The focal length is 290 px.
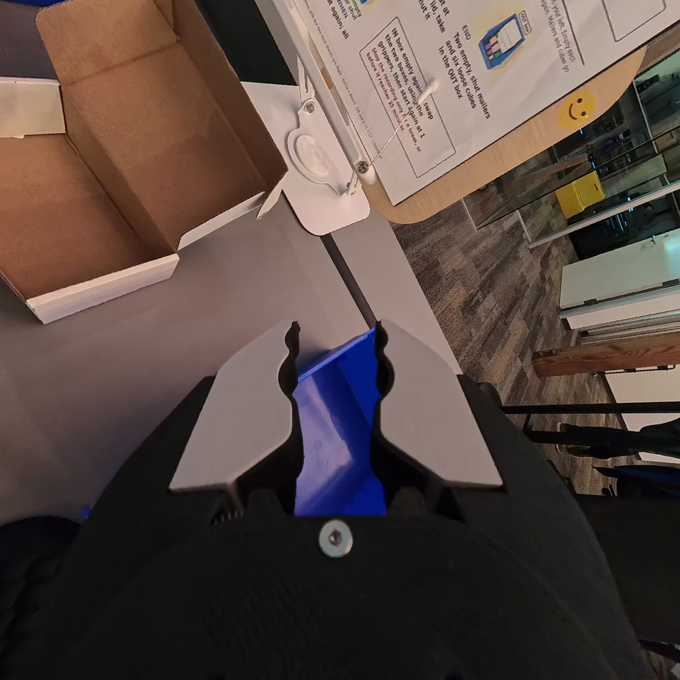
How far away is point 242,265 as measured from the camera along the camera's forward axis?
345mm

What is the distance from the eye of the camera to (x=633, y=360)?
2.161m

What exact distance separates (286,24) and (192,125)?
0.138 metres

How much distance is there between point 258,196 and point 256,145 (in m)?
0.050

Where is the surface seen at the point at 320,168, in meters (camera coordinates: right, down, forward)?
(-0.030, -0.265, 0.440)

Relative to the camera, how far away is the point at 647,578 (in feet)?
2.775

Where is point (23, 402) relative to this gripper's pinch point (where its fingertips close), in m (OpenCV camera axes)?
(-0.239, 0.054, 0.072)

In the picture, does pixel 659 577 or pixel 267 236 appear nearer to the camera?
pixel 267 236

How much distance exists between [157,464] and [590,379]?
5.016m

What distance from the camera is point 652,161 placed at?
3.698 metres

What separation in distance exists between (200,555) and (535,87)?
36.6 centimetres

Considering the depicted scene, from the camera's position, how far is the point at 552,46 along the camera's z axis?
227mm

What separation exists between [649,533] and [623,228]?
4.900m

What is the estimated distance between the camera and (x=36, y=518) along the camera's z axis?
20.7 centimetres

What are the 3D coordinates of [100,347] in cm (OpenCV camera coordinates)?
(-21.0, 0.7, 25.0)

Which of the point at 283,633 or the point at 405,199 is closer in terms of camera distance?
the point at 283,633

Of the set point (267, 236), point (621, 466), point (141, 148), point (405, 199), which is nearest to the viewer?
point (141, 148)

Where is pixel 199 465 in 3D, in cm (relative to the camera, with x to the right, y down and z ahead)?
(-3.3, 2.9, 6.7)

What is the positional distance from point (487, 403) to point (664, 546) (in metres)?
1.286

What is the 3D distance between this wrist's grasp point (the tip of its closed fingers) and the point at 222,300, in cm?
22.5

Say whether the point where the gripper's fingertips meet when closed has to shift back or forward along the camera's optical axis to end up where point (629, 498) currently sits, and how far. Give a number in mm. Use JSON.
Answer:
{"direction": "forward", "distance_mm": 707}

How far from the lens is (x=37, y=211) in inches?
9.45

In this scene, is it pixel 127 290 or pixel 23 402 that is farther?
pixel 127 290

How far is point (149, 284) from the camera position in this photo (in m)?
0.281

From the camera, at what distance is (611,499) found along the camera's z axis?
0.868m

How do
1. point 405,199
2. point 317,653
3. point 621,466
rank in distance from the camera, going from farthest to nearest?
point 621,466 > point 405,199 > point 317,653

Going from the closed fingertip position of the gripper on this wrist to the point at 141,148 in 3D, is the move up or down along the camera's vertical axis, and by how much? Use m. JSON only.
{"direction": "up", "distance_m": 0.154}
